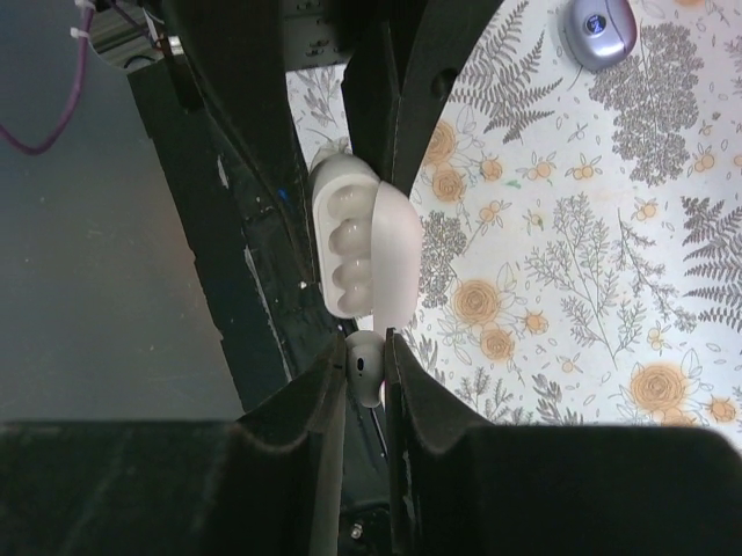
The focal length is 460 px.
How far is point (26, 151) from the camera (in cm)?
44.6
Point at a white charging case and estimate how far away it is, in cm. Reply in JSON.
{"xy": [366, 222], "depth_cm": 15.3}
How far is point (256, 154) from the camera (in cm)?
12.5
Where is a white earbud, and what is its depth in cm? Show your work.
Pixel: (364, 344)
Edges: (365, 330), (365, 405)
Apparent size = 405 − 330 = 75 px
True size ≈ 2.3 cm
Distance from the camera = focal length × true size / apparent size = 460 × 2.3 / 75 = 14.1 cm
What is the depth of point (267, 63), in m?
0.10
